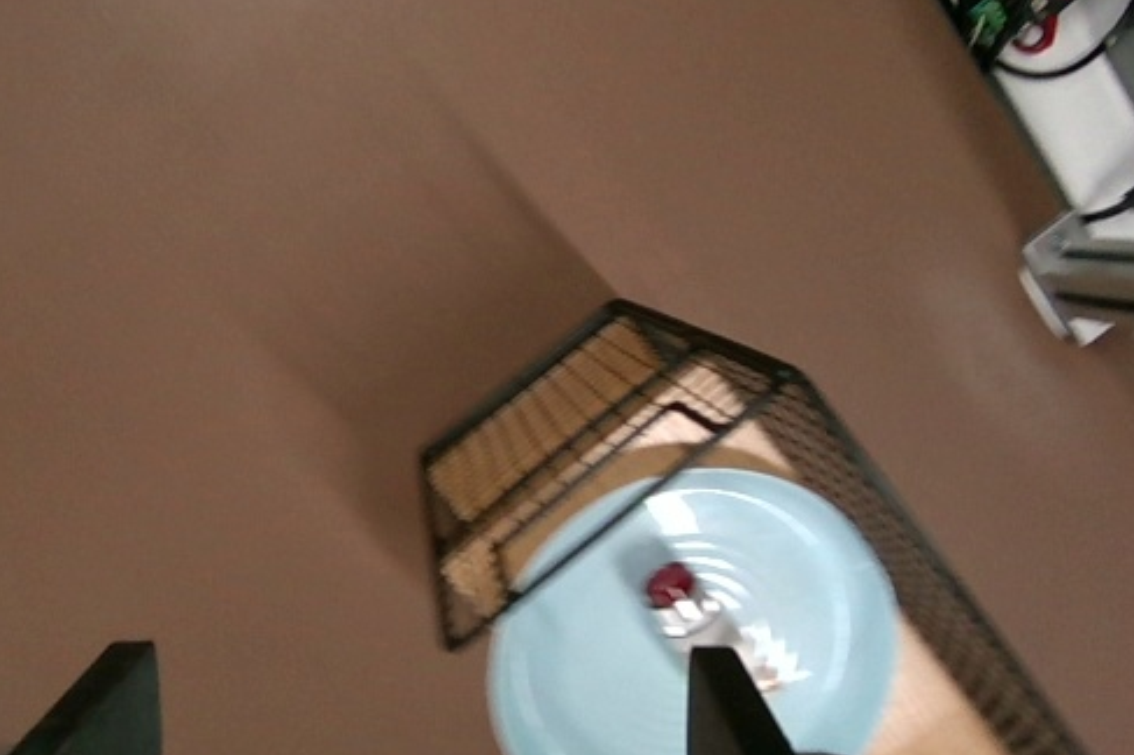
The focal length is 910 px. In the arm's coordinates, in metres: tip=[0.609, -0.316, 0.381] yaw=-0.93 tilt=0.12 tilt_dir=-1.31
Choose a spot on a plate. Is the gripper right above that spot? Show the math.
Plate: pixel (613, 718)
Spot straight below the gripper: (393, 375)
Offset right in the picture ~ 0.095 m
Offset up in the picture ~ -0.141 m
Picture right, in the arm's axes = (cos(yaw), sin(yaw)) = (cos(-0.93), sin(-0.93)) = (0.598, -0.802)
Picture up, in the arm's axes = (-sin(yaw), cos(yaw)) = (0.802, 0.598)
Move = offset right * picture right + offset up * picture up = 0.095 * (0.598, -0.802) + (-0.141) * (0.802, 0.598) = (-0.056, -0.161) m
Target = tip + move = (0.609, -0.316) + (-0.056, -0.161) = (0.553, -0.477) m
Distance to move = sqrt((-0.056)**2 + (-0.161)**2) = 0.170 m
Lined up (within 0.02 m)? 0.170 >= 0.02, so no
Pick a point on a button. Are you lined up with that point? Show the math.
Button: pixel (695, 602)
Spot straight below the gripper: (393, 375)
Offset right in the picture ~ 0.132 m
Offset up in the picture ~ -0.084 m
Picture right, in the arm's axes = (cos(yaw), sin(yaw)) = (cos(-0.93), sin(-0.93)) = (0.598, -0.802)
Picture up, in the arm's axes = (-sin(yaw), cos(yaw)) = (0.802, 0.598)
Move = offset right * picture right + offset up * picture up = 0.132 * (0.598, -0.802) + (-0.084) * (0.802, 0.598) = (0.012, -0.156) m
Target = tip + move = (0.609, -0.316) + (0.012, -0.156) = (0.621, -0.472) m
Distance to move = sqrt(0.012**2 + (-0.156)**2) = 0.156 m
Lined up (within 0.02 m)? 0.156 >= 0.02, so no
